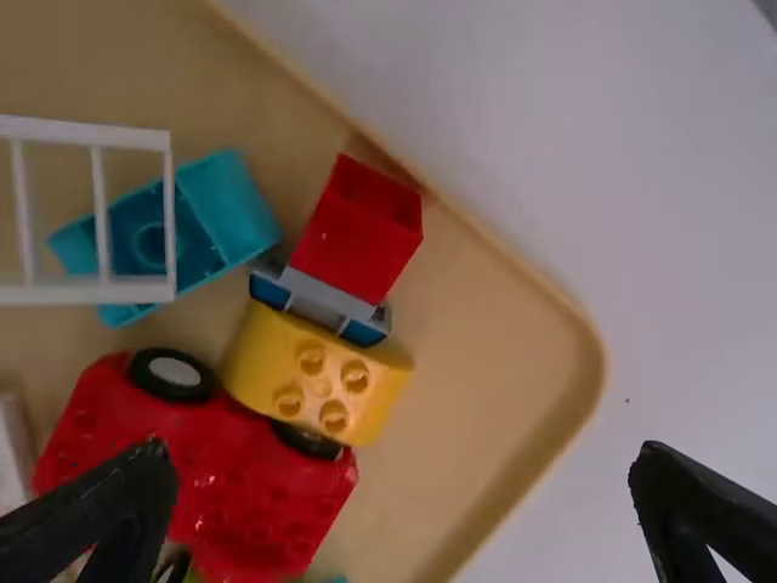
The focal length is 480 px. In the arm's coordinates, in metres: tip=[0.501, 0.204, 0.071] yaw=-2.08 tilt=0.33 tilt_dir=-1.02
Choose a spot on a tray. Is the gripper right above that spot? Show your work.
Tray: at (486, 492)
Where the gripper would land: (367, 363)
Offset right in the picture: about 0.054 m
Offset up in the picture: about -0.070 m
Picture right, in the arm's axes = (cos(yaw), sin(yaw)) = (cos(-2.08), sin(-2.08)) = (-0.487, -0.873)
Picture up, in the arm's axes = (-sin(yaw), cos(yaw)) = (0.873, -0.487)
Move = offset right * picture right + offset up * picture up = 0.054 * (-0.487, -0.873) + (-0.070) * (0.873, -0.487) = (-0.087, -0.013) m
Target = tip + move = (0.501, 0.204) + (-0.087, -0.013) = (0.414, 0.191) m
Distance to move = sqrt((-0.087)^2 + (-0.013)^2) = 0.088 m
Lined up (within 0.02 m)? 0.088 >= 0.02, so no
